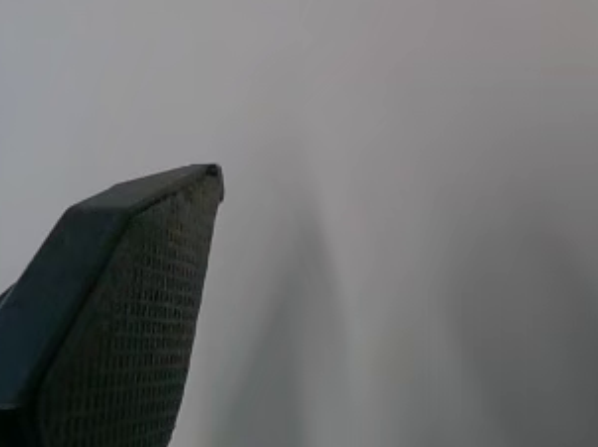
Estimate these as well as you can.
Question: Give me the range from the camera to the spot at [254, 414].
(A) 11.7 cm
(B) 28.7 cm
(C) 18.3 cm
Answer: (A)

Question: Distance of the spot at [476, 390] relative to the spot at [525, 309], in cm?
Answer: 1.5 cm

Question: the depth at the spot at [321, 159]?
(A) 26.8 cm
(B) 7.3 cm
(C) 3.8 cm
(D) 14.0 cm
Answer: (D)

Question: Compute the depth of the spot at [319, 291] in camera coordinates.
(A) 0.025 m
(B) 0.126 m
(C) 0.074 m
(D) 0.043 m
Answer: (B)

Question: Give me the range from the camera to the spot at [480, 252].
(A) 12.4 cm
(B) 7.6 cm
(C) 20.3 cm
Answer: (A)

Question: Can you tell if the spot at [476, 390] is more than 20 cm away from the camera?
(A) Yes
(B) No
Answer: (B)

